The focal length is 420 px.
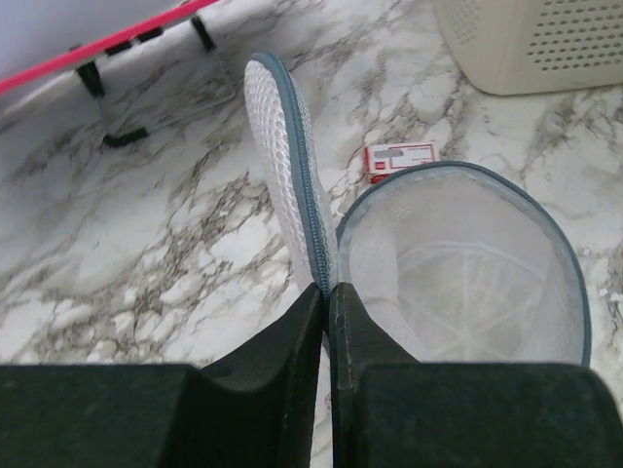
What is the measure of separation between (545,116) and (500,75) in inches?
2.58

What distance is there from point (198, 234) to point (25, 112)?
313 millimetres

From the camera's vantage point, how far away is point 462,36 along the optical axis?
442 millimetres

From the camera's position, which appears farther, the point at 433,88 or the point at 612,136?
the point at 433,88

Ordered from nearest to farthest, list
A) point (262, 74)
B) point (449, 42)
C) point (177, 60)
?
point (262, 74) → point (449, 42) → point (177, 60)

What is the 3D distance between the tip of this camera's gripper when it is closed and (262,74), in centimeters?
9.0

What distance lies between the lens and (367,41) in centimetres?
52.5

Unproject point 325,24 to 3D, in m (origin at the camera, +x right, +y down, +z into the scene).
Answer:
(0.020, -0.274, 0.555)

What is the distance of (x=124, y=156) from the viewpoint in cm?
48.4

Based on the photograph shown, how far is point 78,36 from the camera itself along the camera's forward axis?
22.29 inches

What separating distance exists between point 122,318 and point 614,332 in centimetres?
41.0

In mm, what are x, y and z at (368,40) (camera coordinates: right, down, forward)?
(72, -242, 526)

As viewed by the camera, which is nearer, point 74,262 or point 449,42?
point 74,262

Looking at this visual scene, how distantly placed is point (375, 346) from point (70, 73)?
2.065ft

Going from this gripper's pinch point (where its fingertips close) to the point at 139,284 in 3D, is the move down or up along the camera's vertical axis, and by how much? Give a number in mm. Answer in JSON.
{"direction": "down", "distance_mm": 25}

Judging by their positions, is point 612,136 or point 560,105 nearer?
point 612,136

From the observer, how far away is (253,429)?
0.164 feet

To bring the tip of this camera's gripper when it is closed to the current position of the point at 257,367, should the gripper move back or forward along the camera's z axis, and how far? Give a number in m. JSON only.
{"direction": "back", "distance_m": 0.071}

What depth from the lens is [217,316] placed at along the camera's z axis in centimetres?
36.9

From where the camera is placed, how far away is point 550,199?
0.375m

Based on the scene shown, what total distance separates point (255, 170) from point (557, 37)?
0.317 meters

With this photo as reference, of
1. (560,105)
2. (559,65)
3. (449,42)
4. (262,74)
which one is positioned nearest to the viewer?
(262,74)

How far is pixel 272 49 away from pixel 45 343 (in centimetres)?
40.8

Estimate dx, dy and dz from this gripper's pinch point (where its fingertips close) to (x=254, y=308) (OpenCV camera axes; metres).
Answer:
(-0.054, 0.044, 0.219)

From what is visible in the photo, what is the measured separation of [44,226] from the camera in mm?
450

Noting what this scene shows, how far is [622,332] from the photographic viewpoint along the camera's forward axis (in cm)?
30.7

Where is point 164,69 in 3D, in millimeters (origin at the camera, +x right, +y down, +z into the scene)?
(-184, -207, 552)
